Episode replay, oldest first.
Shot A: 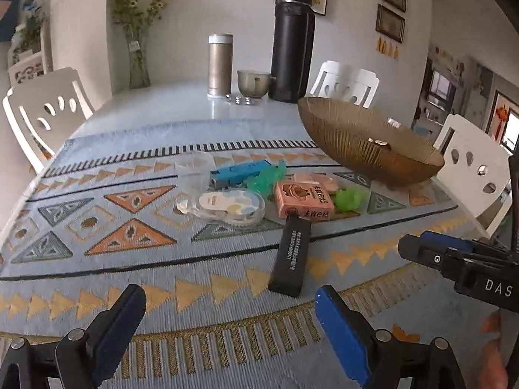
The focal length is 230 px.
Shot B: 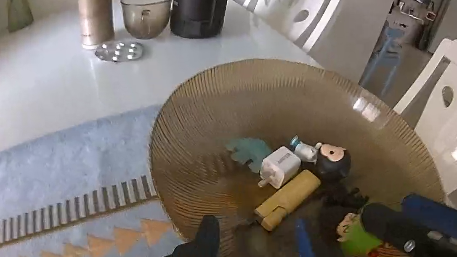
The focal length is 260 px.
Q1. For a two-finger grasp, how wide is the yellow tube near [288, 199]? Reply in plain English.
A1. A grasp on the yellow tube near [288, 199] requires a jaw opening of about 2.5 cm.

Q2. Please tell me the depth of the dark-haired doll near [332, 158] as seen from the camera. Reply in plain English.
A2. The range from the camera to the dark-haired doll near [332, 158] is 24.9 cm.

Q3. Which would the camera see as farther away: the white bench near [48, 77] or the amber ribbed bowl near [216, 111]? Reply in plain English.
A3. Of the white bench near [48, 77] and the amber ribbed bowl near [216, 111], the one farther from the camera is the white bench.

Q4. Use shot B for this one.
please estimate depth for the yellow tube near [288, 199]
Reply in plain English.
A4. The yellow tube near [288, 199] sits 23.5 cm from the camera.

